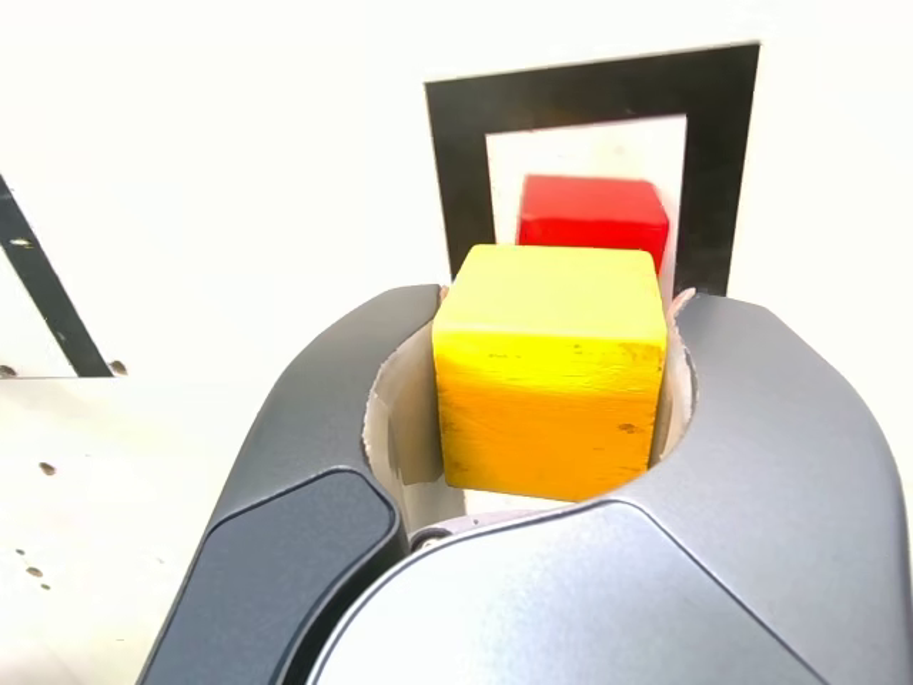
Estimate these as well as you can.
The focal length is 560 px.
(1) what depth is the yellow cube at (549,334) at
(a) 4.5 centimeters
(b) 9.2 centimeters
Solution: (b)
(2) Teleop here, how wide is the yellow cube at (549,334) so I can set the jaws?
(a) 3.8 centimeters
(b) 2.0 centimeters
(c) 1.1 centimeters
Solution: (a)
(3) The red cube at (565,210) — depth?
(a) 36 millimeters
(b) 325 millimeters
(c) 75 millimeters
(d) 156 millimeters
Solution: (d)
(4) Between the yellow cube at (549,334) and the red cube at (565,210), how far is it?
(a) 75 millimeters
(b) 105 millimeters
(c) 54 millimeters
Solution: (a)
